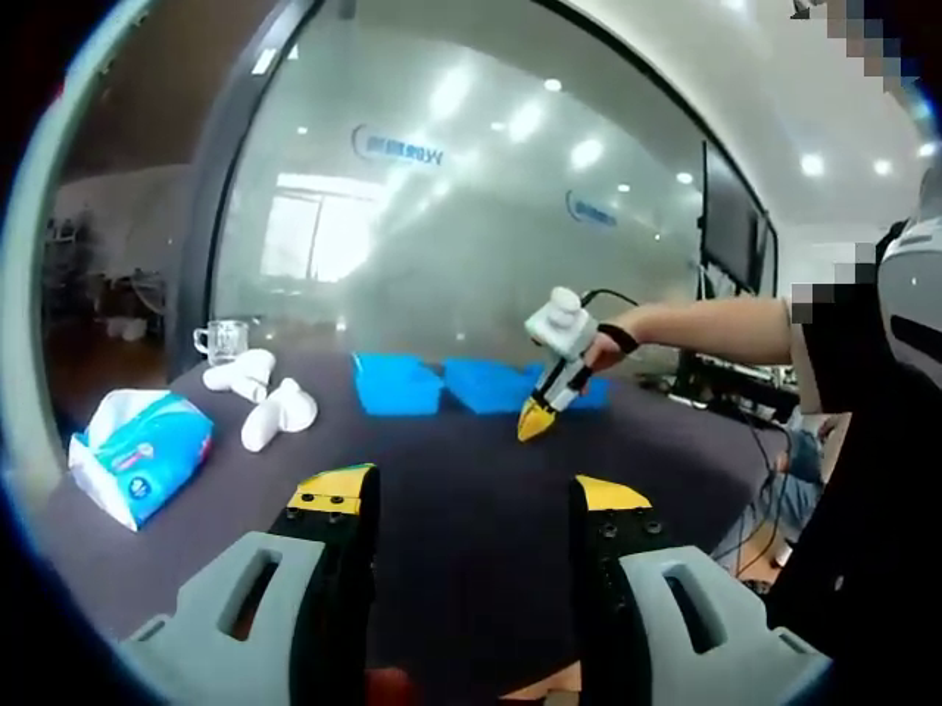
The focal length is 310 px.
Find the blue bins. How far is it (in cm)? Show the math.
Position in the image: (395, 387)
Edges: (356, 384), (442, 384)
Span in pixels = 442 − 356 = 86 px
Actual span ≈ 12.0 cm
Depth = focal length × actual span ÷ span in pixels = 310 × 12.0 ÷ 86 = 43.3 cm
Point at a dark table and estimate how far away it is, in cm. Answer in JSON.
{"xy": [471, 486], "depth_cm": 28.0}
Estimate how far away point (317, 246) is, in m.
0.618
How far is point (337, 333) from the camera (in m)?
0.679
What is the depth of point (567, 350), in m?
0.368
